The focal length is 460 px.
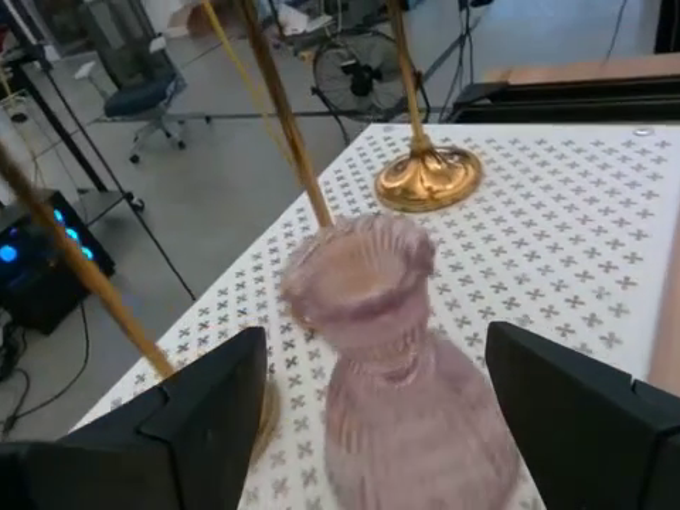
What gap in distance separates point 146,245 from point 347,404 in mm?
2443

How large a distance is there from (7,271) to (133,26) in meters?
2.211

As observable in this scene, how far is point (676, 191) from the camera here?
22.4 cm

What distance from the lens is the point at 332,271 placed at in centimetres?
11.5

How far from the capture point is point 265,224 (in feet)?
7.203

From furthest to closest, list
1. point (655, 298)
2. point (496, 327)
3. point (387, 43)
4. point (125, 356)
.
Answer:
1. point (387, 43)
2. point (125, 356)
3. point (655, 298)
4. point (496, 327)

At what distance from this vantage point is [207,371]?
0.259 ft

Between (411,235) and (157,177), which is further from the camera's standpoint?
(157,177)

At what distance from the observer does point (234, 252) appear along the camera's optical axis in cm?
207.2

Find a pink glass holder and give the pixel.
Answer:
(384, 354)

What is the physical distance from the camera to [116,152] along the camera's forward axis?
355.1 centimetres

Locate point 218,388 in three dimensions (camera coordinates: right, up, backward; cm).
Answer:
(-2.0, -2.2, -7.4)

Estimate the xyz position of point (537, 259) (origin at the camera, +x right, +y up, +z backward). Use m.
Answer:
(0.092, -0.002, -0.216)

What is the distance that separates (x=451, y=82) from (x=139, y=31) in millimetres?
2256

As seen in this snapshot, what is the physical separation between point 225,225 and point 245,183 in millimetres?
394

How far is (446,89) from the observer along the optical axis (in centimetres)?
282.9

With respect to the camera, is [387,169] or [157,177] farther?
[157,177]

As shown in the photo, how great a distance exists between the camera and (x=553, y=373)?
80 millimetres
